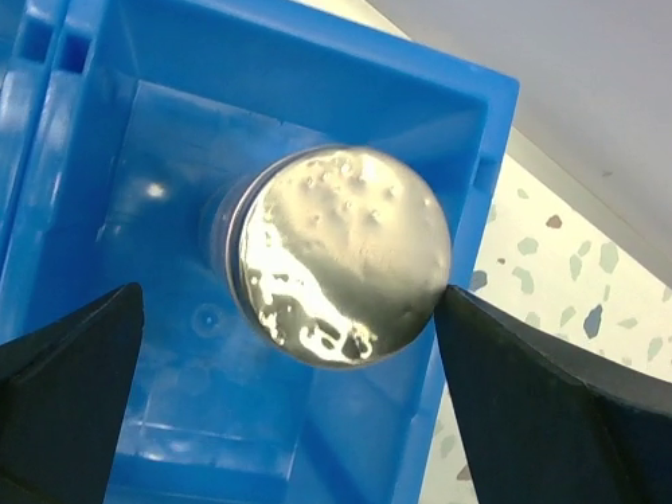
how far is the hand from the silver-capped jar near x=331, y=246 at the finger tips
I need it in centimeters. approximately 2.6cm
